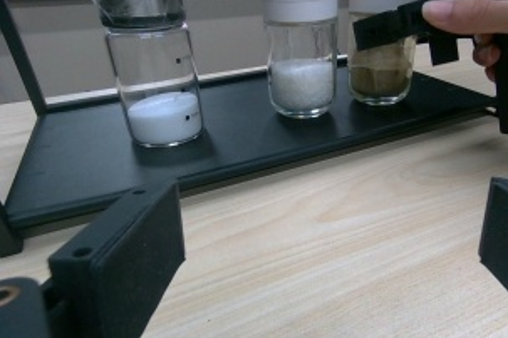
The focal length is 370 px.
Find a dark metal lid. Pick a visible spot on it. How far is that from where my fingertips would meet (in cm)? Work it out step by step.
Where the fingertips would meet: pixel (332, 193), depth ≈ 11.4 cm
Dark metal lid: pixel (141, 5), depth ≈ 22.6 cm
Forward = object depth − fingertip depth = 22.6 − 11.4 = 11.2 cm
Right of the fingertips ≈ -10.9 cm
Down from the fingertips ≈ -11.0 cm
Straight-line distance = √(forward² + right² + down²) = √(11.2² + (-10.9)² + (-11.0)²) = 19.1 cm
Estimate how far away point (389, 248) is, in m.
0.188
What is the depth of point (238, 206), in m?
0.223
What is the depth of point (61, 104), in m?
0.345
